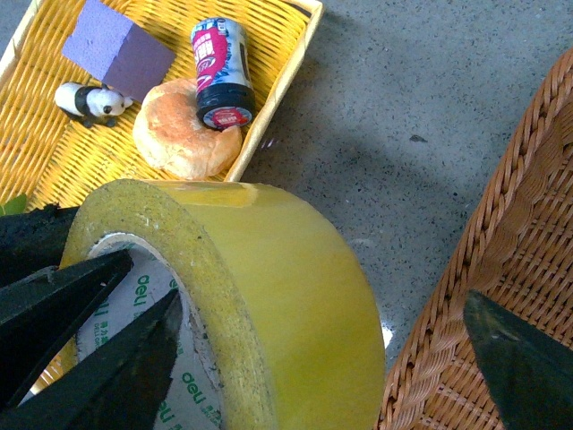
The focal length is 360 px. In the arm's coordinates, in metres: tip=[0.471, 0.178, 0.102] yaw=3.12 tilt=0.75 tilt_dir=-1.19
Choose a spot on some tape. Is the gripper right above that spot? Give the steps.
Tape: pixel (281, 351)
Where the gripper would land: (314, 299)
Error right in the image ≈ -0.001 m
Error up in the image ≈ -0.009 m
Image right, in the arm's axes = (cos(yaw), sin(yaw)) = (cos(3.12), sin(3.12)) = (-1.000, 0.022)
Image up, in the arm's axes = (-sin(yaw), cos(yaw)) = (-0.022, -1.000)
Move = error right × image right + error up × image up = -0.001 × (-1.000, 0.022) + (-0.009) × (-0.022, -1.000) = (0.001, 0.009) m
Goal = tip + move = (0.471, 0.178) + (0.001, 0.009) = (0.472, 0.187) m
Distance to move = √(0.001² + 0.009²) = 0.009 m
Lined up (within 0.02 m)? 0.009 < 0.02, so yes
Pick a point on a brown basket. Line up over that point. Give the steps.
Brown basket: pixel (514, 251)
Where the gripper would land: (314, 299)
Error right in the image ≈ 0.091 m
Error up in the image ≈ 0.024 m
Image right, in the arm's axes = (cos(yaw), sin(yaw)) = (cos(3.12), sin(3.12)) = (-1.000, 0.022)
Image up, in the arm's axes = (-sin(yaw), cos(yaw)) = (-0.022, -1.000)
Move = error right × image right + error up × image up = 0.091 × (-1.000, 0.022) + 0.024 × (-0.022, -1.000) = (-0.092, -0.022) m
Goal = tip + move = (0.471, 0.178) + (-0.092, -0.022) = (0.379, 0.156) m
Distance to move = √((-0.092)² + (-0.022)²) = 0.095 m
Lined up already (within 0.02 m)? 0.095 ≥ 0.02, so no
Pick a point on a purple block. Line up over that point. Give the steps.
Purple block: pixel (108, 45)
Where the gripper would land: (314, 299)
Error right in the image ≈ -0.212 m
Error up in the image ≈ 0.197 m
Image right, in the arm's axes = (cos(yaw), sin(yaw)) = (cos(3.12), sin(3.12)) = (-1.000, 0.022)
Image up, in the arm's axes = (-sin(yaw), cos(yaw)) = (-0.022, -1.000)
Move = error right × image right + error up × image up = -0.212 × (-1.000, 0.022) + 0.197 × (-0.022, -1.000) = (0.208, -0.202) m
Goal = tip + move = (0.471, 0.178) + (0.208, -0.202) = (0.679, -0.024) m
Distance to move = √(0.208² + (-0.202)²) = 0.290 m
Lined up already (within 0.02 m)? 0.290 ≥ 0.02, so no
